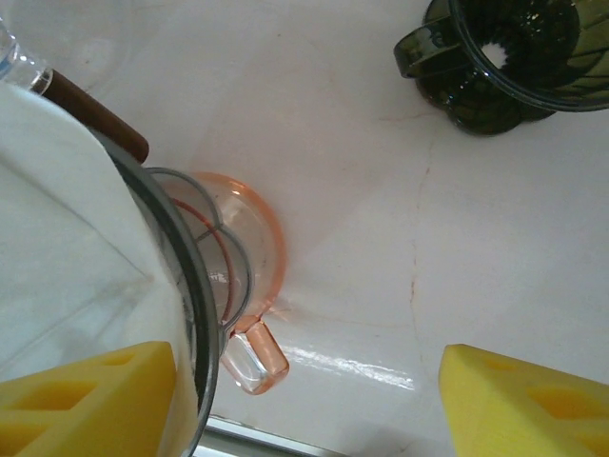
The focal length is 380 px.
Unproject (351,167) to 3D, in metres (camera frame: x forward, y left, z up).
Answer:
(0.236, -0.031, 0.039)

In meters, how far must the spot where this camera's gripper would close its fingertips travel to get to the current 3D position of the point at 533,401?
0.049

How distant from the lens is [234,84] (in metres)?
0.237

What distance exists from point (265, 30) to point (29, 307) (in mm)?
202

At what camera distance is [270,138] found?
0.781 ft

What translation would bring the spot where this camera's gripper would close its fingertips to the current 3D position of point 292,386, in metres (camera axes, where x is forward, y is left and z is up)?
(0.153, 0.008, -0.071)

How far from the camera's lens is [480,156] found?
0.231 metres

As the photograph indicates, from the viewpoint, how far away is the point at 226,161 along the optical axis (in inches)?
9.46

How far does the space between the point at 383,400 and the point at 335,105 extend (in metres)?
0.193

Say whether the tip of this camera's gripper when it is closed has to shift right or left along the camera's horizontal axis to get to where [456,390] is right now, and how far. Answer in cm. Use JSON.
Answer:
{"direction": "right", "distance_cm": 3.4}

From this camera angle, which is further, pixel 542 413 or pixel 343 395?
pixel 343 395

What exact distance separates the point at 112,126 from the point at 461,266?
215mm

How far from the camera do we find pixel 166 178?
0.496 feet

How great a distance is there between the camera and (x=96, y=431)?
61mm

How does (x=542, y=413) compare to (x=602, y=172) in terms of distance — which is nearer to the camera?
(x=542, y=413)

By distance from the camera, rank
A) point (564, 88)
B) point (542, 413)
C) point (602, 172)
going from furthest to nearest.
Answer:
point (602, 172) > point (564, 88) > point (542, 413)

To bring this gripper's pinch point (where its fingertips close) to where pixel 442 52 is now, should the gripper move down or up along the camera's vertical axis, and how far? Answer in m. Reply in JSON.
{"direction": "up", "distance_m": 0.110}

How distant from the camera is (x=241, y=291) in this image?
0.155 metres

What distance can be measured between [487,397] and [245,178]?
0.195 meters

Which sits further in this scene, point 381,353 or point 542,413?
point 381,353

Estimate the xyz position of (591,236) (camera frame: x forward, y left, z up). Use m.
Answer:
(0.230, -0.179, -0.005)

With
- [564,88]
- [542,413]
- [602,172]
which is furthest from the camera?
[602,172]

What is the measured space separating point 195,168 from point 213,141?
0.021 meters

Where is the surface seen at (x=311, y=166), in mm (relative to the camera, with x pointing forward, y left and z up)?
(237, -6, 40)

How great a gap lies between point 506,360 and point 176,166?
0.710 ft

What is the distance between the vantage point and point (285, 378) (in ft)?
0.809

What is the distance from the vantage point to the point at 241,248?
6.11 inches
